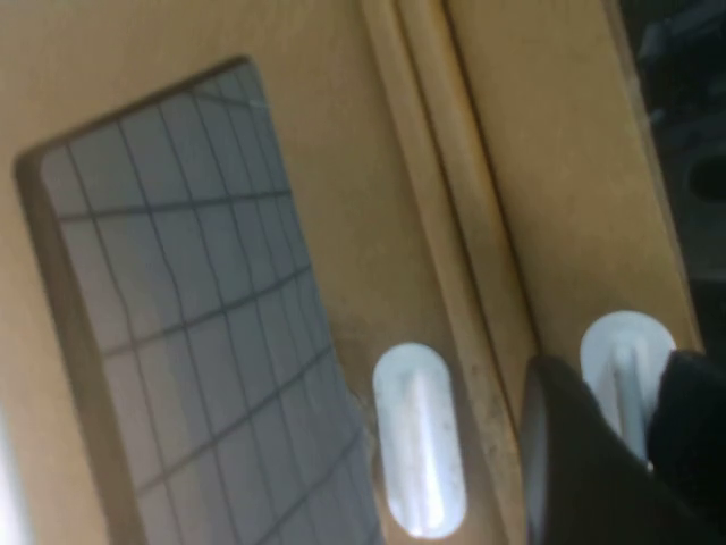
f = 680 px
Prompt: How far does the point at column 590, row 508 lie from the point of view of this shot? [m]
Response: 0.070 meters.

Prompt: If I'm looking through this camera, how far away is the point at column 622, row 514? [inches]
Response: 2.7 inches.

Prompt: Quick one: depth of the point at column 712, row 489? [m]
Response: 0.100 meters.

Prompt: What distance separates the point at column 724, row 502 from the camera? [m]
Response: 0.098 meters.

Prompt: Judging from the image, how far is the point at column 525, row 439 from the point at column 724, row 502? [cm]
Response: 3.0 centimeters.

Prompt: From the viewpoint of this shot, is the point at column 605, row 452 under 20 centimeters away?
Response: Yes.

